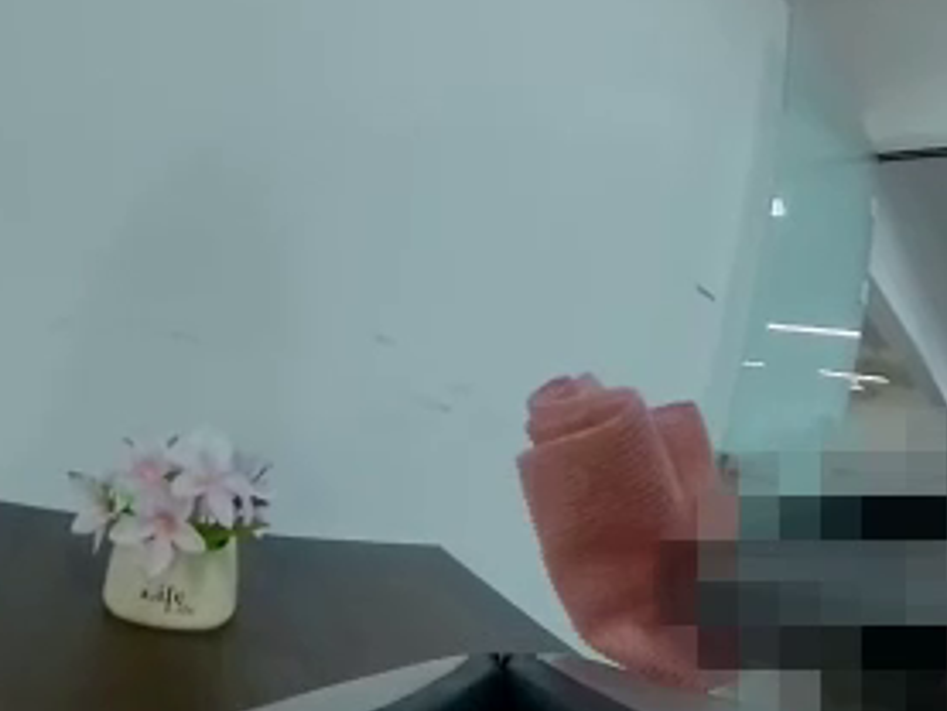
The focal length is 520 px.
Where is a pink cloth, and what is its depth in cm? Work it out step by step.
Position in the image: (620, 476)
Edge pixels: (533, 526), (728, 538)
Span in pixels = sqrt((728 - 533)^2 + (538 - 526)^2) = 195 px
Physical span: about 5.8 cm
Distance from the camera = focal length * physical span / span in pixels = 520 * 5.8 / 195 = 15.5 cm
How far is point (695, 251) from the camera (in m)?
1.259
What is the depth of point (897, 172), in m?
1.951
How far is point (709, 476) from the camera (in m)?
0.153
